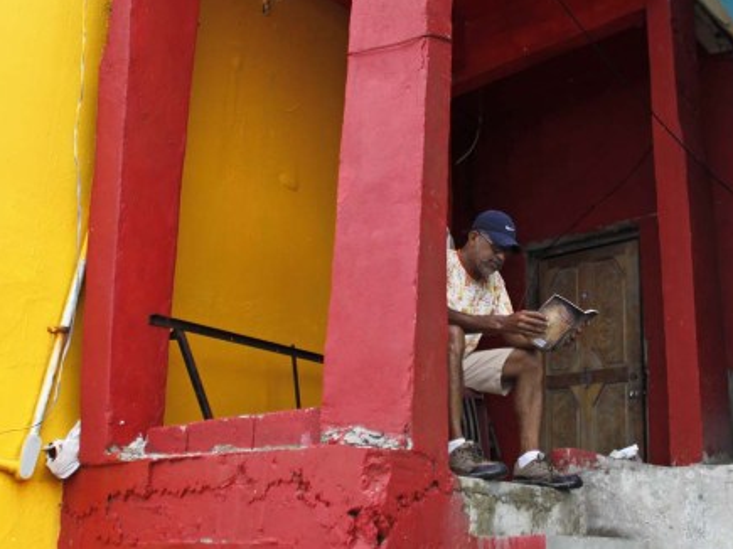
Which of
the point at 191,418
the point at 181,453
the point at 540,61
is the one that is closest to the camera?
the point at 181,453

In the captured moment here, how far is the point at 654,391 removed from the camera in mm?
6026

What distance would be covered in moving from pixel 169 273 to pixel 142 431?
741 millimetres

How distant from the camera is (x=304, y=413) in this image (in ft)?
11.4

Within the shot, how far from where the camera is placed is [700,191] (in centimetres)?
537

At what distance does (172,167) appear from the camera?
4681 mm

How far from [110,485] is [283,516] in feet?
3.75

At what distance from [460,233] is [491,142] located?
0.75 meters

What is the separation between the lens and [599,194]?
664cm

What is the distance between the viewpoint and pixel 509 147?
720cm

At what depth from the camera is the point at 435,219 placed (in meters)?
3.35

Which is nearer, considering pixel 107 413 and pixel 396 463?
pixel 396 463

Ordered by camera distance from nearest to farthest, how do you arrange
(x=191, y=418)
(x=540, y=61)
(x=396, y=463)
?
(x=396, y=463) → (x=191, y=418) → (x=540, y=61)

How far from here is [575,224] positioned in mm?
6714

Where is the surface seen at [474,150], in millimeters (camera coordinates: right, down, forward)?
(810, -929, 7398)

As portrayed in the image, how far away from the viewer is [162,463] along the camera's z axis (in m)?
3.87

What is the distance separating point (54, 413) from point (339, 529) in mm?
1883

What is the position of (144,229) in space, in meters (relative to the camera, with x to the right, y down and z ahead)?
(-1.00, -0.20, 4.50)

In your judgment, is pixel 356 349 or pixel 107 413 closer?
pixel 356 349

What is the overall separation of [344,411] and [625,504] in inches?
49.5

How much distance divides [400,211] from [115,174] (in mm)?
1721

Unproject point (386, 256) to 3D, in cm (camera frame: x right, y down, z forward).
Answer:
(7, -6, 331)

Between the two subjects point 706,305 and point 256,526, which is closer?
point 256,526
